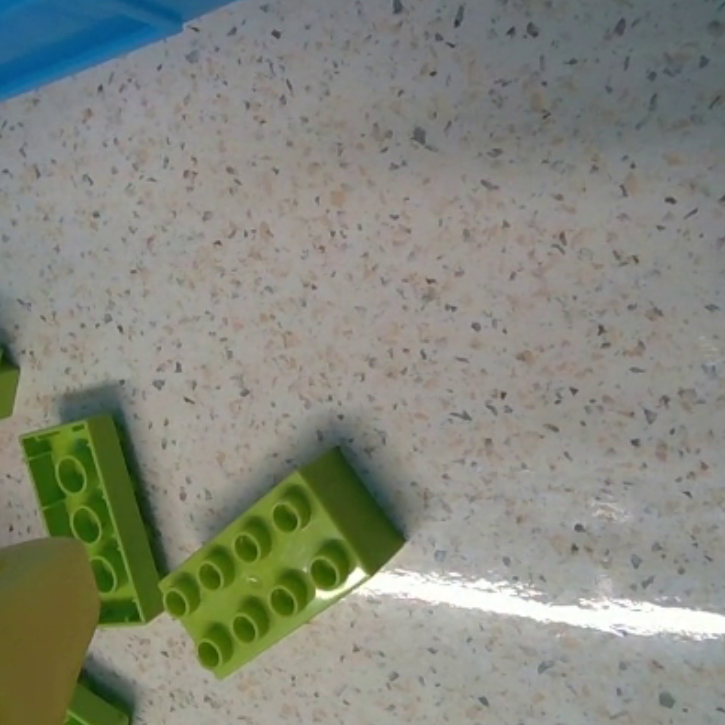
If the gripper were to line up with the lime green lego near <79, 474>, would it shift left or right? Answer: For the lime green lego near <79, 474>, it's left.
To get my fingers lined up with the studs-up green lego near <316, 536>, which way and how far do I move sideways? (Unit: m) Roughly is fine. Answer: 0.03 metres left to line up with the studs-up green lego near <316, 536>.
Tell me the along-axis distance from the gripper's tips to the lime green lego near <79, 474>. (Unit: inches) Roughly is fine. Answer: About 4 inches, forward only.
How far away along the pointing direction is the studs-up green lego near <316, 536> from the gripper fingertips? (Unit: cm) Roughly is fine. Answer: Around 6 centimetres forward.
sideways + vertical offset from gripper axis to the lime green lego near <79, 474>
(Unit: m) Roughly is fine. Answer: The in-plane displacement from the gripper axis to the lime green lego near <79, 474> amounts to 0.11 metres left and 0.07 metres down.
